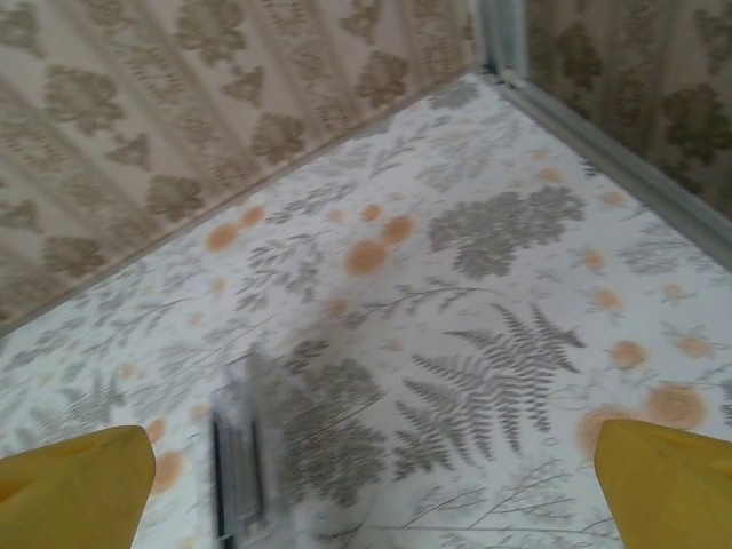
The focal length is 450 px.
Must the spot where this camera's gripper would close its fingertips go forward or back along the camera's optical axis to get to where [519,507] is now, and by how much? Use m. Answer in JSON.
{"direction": "forward", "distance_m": 0.169}

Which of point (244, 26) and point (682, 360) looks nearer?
point (682, 360)

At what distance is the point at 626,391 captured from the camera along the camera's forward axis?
27.8cm

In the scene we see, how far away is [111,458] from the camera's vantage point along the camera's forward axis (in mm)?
80

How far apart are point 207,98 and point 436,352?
0.35 m

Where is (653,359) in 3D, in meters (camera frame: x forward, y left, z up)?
(0.283, -0.182, -0.055)

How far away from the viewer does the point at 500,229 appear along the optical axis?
0.38 m

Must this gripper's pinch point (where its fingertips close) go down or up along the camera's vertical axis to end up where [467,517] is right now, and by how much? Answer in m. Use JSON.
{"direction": "down", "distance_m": 0.112}

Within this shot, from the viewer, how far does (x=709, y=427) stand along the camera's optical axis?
253 millimetres

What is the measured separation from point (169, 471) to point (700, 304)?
1.330 ft

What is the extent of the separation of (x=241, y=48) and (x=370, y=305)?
290mm

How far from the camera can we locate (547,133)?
0.42 m

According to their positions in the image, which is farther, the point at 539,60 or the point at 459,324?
the point at 539,60

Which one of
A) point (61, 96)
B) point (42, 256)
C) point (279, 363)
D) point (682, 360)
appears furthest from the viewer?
point (42, 256)

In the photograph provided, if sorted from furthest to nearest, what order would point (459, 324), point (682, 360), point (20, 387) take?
point (20, 387), point (459, 324), point (682, 360)

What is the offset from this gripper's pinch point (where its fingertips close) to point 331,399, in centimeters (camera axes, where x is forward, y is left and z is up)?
(24.8, 3.0, -6.0)

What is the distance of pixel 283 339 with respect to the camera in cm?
38.8

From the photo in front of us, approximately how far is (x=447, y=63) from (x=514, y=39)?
0.08 meters

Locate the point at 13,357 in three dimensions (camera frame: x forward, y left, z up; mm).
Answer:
(494, 399, -93)

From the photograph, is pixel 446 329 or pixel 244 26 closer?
pixel 446 329

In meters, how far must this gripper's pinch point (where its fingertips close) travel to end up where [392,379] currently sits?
0.25

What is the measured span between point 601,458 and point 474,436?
0.700ft

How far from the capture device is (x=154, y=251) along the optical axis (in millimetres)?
517

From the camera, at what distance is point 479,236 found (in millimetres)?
382

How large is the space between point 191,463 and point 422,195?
1.006ft

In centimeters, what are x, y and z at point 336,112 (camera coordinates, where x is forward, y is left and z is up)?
(52.6, 3.8, 19.0)

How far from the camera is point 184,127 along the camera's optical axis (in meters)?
0.47
